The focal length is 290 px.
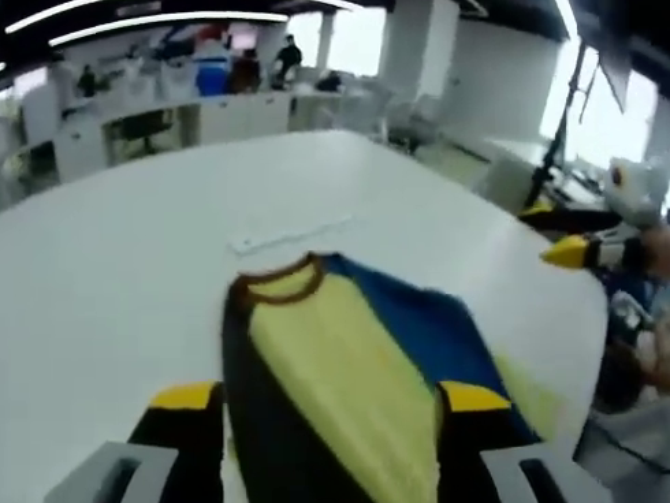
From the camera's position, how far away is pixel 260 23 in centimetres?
568.5

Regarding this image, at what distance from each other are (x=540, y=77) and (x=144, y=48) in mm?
7881

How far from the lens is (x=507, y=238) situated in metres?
0.63

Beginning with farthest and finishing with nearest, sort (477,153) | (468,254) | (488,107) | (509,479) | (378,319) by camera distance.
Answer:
(477,153) → (488,107) → (468,254) → (378,319) → (509,479)

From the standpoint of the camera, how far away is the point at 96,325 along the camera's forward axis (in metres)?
0.28

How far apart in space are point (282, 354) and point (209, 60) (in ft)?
24.20

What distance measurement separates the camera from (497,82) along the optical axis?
12.175 ft

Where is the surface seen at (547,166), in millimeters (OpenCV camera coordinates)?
(726, -300, 768)

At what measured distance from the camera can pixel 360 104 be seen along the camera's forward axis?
2.13 m

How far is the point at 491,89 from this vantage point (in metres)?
3.85

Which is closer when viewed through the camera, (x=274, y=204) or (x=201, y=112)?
(x=274, y=204)

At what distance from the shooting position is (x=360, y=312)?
38.1cm

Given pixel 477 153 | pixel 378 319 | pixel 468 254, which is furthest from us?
pixel 477 153

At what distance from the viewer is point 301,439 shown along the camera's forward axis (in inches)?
9.15

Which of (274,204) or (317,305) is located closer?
(317,305)

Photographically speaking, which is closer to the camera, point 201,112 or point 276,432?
point 276,432

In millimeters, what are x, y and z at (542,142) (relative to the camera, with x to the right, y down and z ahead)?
(3306, -1769, 3539)

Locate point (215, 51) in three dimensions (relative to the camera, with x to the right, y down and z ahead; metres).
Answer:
(-2.827, -4.891, 5.373)

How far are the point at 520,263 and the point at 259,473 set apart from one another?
0.62m

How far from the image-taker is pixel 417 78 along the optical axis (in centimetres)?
356.5

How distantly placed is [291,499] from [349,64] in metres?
6.93

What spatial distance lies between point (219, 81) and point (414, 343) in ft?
7.70

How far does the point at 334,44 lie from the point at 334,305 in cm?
723.7
